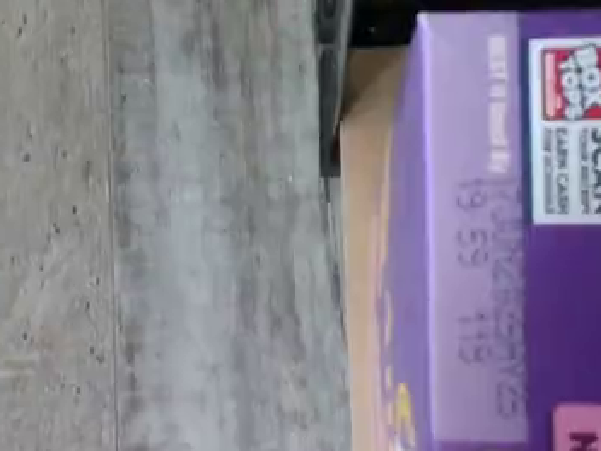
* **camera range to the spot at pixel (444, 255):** 13.5 cm
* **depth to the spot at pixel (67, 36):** 42.0 cm
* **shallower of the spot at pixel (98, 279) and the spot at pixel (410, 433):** the spot at pixel (410, 433)
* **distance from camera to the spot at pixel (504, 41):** 13.6 cm
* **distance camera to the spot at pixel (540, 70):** 13.6 cm
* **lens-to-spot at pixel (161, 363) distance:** 40.5 cm
